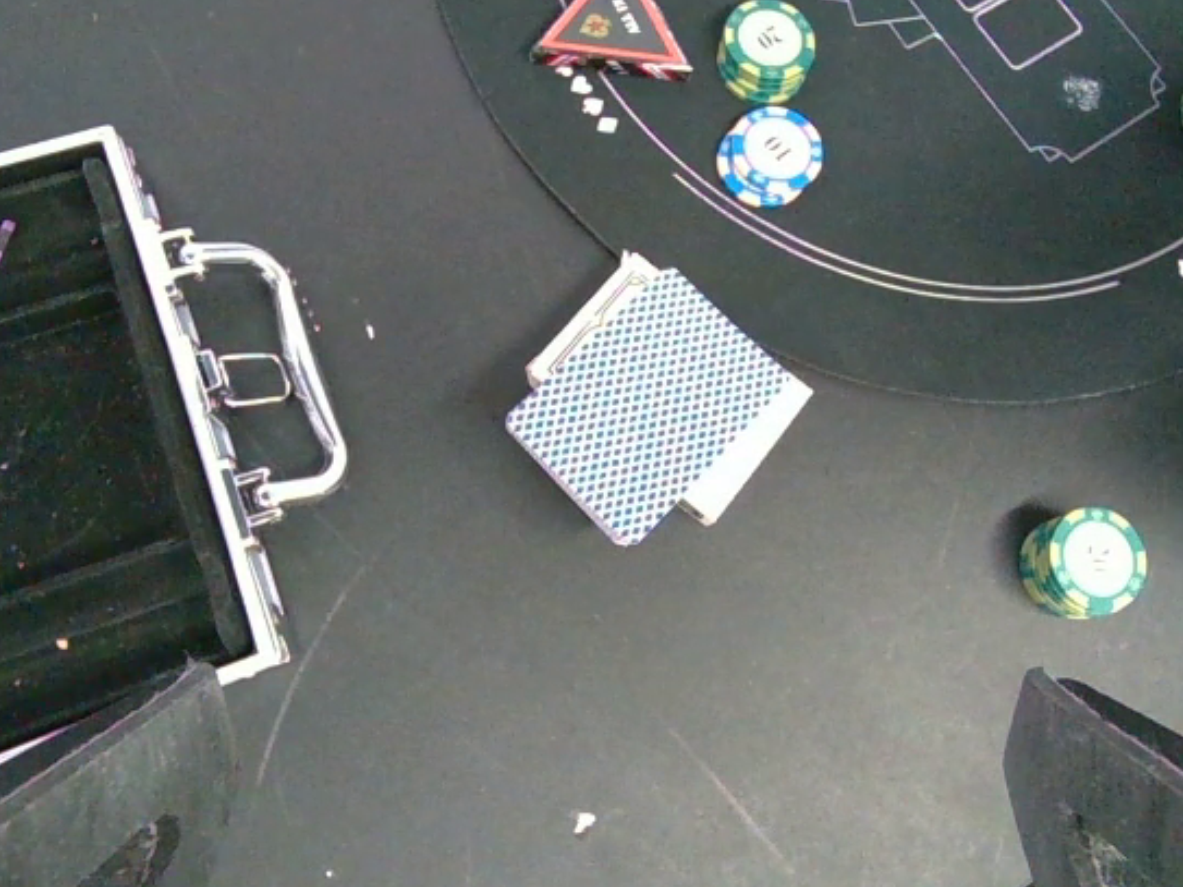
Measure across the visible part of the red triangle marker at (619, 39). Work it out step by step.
True size ≈ 5.3 cm
Edges: (573, 0), (668, 80)
Size in pixels = √((668 - 573)² + (80 - 0)²) = 124 px
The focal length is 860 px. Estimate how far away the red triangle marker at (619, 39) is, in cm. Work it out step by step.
Distance from the camera = focal length · true size / size in pixels = 860 · 5.3 / 124 = 36.8 cm
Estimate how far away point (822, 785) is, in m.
0.317
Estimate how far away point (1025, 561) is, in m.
0.339
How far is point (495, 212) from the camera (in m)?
0.353
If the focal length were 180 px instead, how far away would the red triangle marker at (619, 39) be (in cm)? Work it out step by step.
Distance from the camera = focal length · true size / size in pixels = 180 · 5.3 / 124 = 7.7 cm
